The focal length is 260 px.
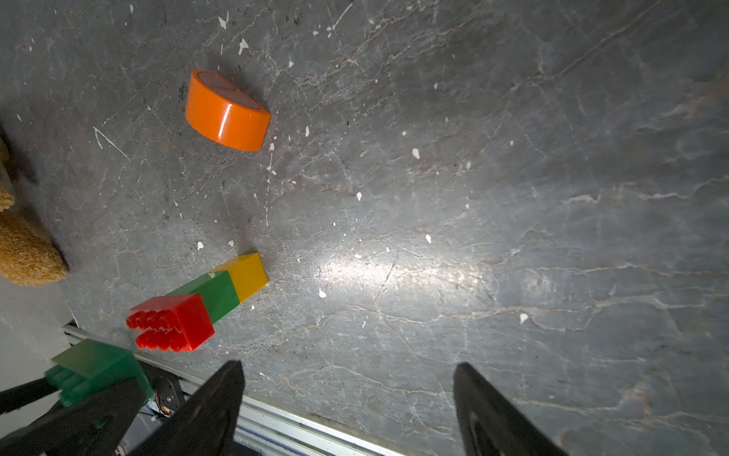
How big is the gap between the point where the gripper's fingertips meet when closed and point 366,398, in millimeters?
195

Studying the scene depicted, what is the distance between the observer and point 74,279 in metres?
0.478

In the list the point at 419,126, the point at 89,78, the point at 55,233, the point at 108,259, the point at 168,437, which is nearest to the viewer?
the point at 168,437

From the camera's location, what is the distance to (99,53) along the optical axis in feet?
0.884

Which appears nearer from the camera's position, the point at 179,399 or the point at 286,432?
the point at 286,432

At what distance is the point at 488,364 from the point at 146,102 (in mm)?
387

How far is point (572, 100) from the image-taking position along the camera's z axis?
0.134 metres

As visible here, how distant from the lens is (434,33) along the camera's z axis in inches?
5.87

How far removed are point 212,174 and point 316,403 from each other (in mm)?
258

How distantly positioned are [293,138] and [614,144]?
0.654 ft

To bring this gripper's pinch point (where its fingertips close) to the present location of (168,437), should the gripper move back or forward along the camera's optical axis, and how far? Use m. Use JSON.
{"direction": "back", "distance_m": 0.030}

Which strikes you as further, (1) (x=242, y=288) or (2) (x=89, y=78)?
(2) (x=89, y=78)

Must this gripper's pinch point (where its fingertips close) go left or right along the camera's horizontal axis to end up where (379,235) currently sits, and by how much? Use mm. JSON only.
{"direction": "right", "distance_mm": 22}

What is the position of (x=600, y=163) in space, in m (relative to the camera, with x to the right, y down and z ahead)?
(0.134, -0.032, 0.137)

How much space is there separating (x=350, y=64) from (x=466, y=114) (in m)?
0.082

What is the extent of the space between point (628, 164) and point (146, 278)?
50.3 cm

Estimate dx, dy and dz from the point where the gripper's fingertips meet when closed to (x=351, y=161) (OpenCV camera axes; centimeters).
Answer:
(0.0, -9.8, 9.7)

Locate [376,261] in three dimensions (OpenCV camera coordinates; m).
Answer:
(0.020, 0.025, 0.208)

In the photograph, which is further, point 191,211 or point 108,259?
point 108,259

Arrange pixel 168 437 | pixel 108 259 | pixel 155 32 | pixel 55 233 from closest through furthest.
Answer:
pixel 168 437
pixel 155 32
pixel 108 259
pixel 55 233

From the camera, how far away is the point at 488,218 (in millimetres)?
166

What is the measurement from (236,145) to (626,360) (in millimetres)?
299

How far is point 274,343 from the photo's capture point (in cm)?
29.1

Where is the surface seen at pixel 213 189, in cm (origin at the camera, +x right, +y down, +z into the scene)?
(-13.9, -3.7, 25.9)

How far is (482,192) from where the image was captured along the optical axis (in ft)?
0.534

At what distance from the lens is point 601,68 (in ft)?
0.415

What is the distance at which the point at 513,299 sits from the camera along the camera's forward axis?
0.570 ft
